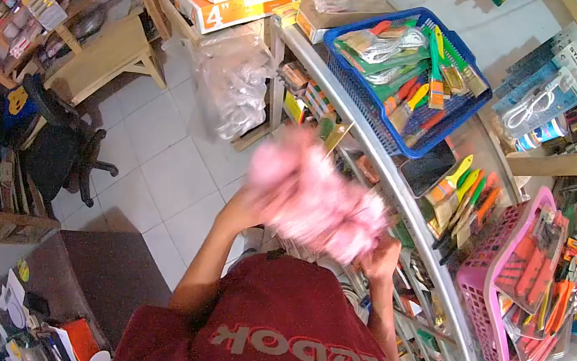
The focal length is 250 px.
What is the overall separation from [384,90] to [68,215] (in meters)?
1.94

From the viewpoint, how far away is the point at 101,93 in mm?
1428

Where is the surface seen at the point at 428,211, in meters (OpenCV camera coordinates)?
(0.276, 0.060, 0.443)

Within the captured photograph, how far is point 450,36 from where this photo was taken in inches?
17.21

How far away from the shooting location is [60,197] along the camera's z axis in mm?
1192

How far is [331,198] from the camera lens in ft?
0.89

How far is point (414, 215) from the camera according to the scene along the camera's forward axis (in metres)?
0.44

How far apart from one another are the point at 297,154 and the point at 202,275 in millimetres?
231

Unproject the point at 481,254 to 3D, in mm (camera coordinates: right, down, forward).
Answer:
(393, 149, 387)

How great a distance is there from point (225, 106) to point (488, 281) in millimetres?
792

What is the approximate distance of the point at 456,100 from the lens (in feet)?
1.57

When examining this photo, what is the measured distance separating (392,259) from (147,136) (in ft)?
5.37

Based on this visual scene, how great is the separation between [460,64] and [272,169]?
535 mm

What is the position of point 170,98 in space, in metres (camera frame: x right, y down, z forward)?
(-0.820, -0.573, 1.566)

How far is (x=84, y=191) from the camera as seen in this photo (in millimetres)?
1330

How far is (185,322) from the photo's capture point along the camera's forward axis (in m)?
0.32

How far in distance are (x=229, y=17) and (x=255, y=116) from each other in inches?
14.32

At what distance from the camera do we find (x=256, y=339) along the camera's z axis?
0.21m
